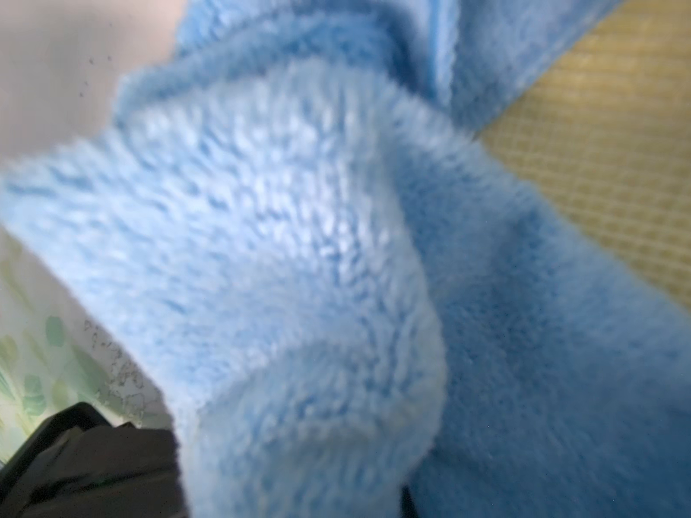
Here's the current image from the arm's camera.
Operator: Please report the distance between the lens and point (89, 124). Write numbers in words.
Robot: Eleven centimetres.
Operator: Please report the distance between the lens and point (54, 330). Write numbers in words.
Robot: Seventeen centimetres.
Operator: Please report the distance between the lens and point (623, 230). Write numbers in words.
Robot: Six centimetres.
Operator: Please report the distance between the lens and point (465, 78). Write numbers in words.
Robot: Six centimetres.
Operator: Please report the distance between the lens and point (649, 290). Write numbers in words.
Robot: Six centimetres.
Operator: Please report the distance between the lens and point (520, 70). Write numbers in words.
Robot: Six centimetres.
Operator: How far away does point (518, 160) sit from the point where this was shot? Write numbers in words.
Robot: Seven centimetres.
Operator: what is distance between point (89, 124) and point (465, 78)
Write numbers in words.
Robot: Thirteen centimetres.
